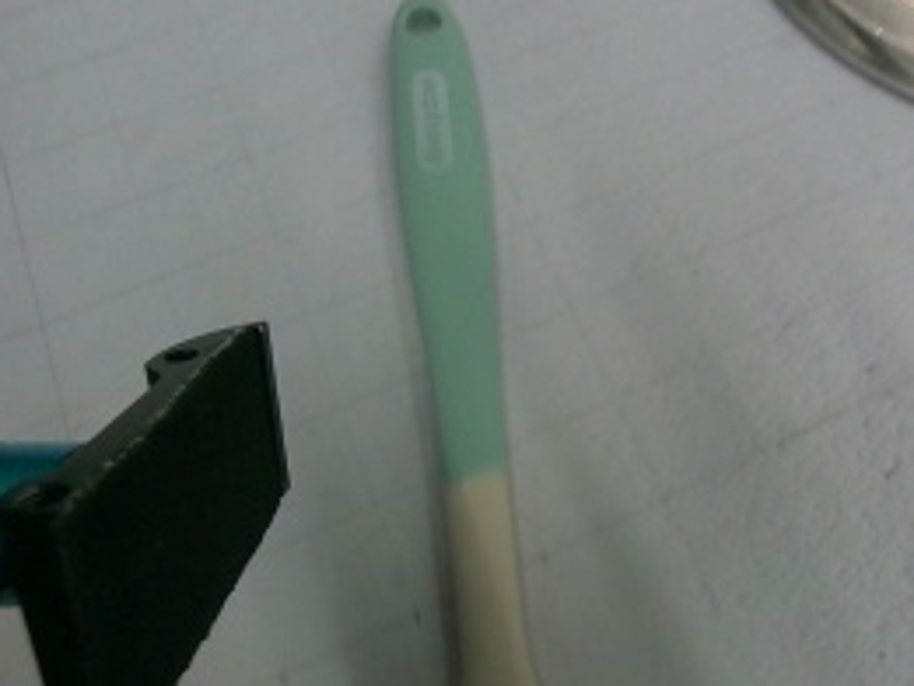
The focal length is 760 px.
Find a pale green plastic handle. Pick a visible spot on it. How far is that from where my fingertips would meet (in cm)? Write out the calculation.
Where the fingertips would meet: pixel (598, 369), depth ≈ 11.2 cm
Pale green plastic handle: pixel (439, 113), depth ≈ 16.4 cm
Ahead = object depth - fingertip depth = 16.4 - 11.2 = 5.2 cm
Right of the fingertips ≈ -3.0 cm
Down from the fingertips ≈ -5.2 cm
Straight-line distance = √(ahead² + right² + down²) = √(5.2² + (-3.0)² + (-5.2)²) = 7.9 cm
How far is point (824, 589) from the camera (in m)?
0.130
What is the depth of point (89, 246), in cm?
15.4
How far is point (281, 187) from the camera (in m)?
0.159
